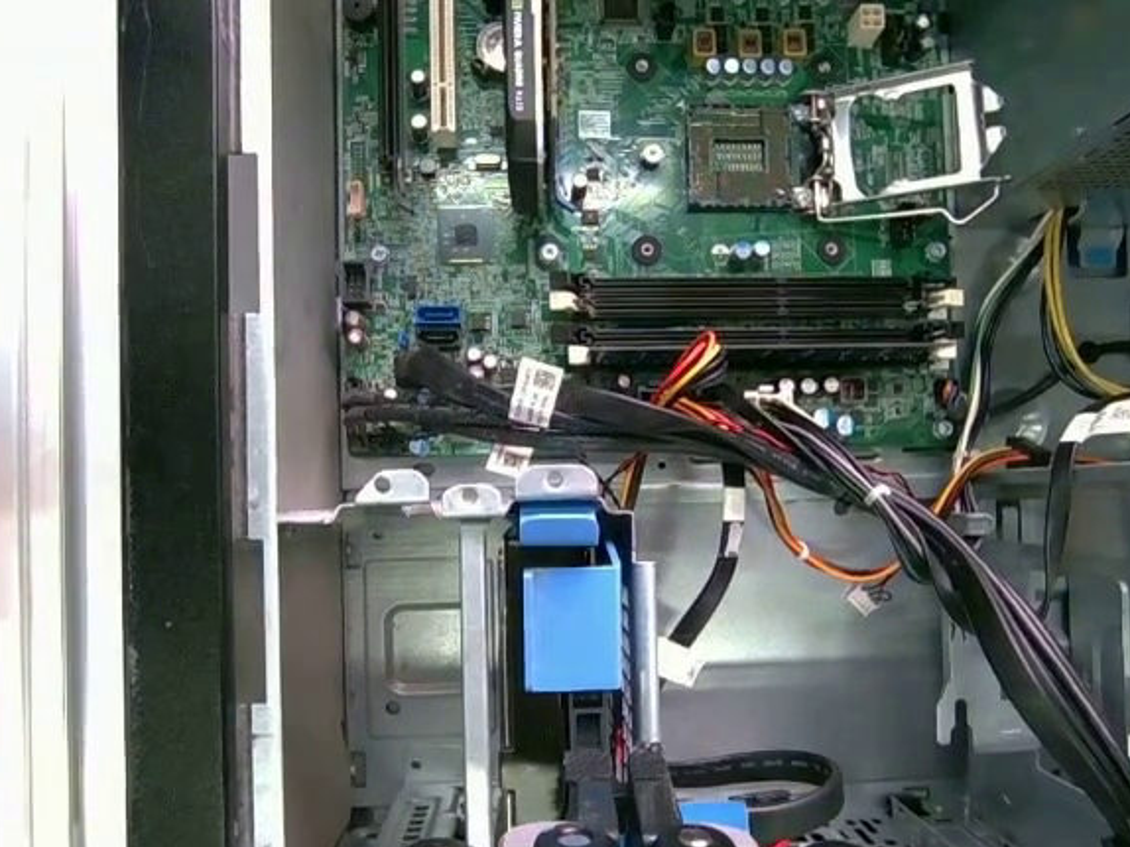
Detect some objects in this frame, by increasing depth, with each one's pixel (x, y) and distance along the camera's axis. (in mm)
blue plastic latch: [554, 522], 161 mm
blue plastic latch: [571, 613], 164 mm
black RAM slot: [605, 345], 287 mm
black RAM slot: [394, 101], 297 mm
green motherboard: [668, 123], 310 mm

